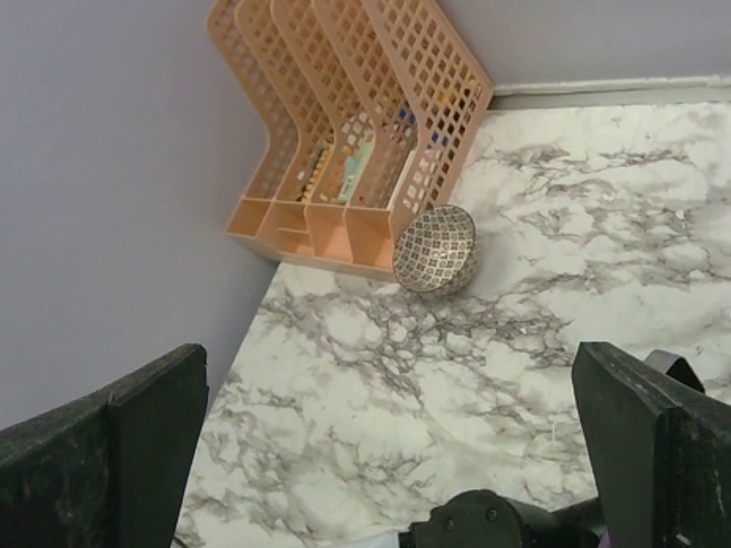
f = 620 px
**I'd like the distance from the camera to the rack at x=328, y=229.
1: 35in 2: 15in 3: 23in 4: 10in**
1

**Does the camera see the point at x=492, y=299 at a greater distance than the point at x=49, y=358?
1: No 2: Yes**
1

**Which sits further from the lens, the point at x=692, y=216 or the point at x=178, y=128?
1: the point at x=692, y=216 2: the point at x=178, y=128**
2

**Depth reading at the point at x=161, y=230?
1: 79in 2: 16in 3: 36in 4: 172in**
3

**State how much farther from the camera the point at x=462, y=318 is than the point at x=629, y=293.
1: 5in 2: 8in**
1

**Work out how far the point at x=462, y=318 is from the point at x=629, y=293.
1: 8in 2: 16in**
1

